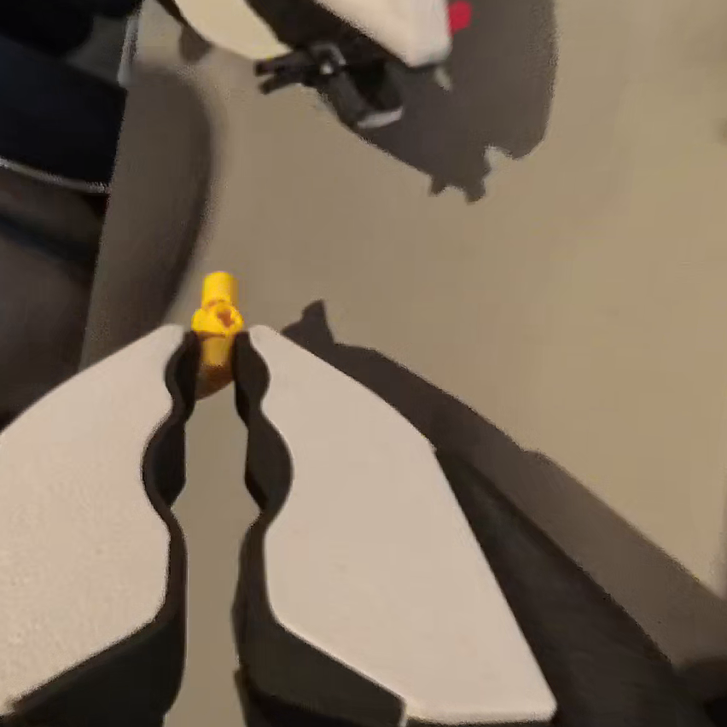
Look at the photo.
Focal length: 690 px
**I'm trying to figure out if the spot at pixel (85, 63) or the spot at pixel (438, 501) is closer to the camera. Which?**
the spot at pixel (438, 501)

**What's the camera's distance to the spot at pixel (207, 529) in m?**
0.175 metres

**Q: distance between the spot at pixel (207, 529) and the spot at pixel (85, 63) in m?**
0.275 metres

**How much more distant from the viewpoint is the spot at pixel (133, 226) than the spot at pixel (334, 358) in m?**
0.074 metres

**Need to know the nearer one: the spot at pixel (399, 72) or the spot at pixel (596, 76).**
the spot at pixel (596, 76)

